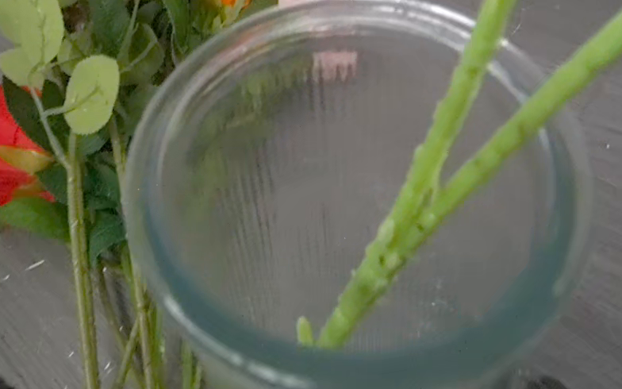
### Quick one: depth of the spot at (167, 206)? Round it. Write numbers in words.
eight centimetres

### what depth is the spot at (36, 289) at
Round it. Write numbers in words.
thirty centimetres

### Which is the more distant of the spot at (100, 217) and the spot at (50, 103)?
the spot at (100, 217)

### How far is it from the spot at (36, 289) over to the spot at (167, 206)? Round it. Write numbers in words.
twenty-six centimetres

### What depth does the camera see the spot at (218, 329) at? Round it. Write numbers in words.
seven centimetres

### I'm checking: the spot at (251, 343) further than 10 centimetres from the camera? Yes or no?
no

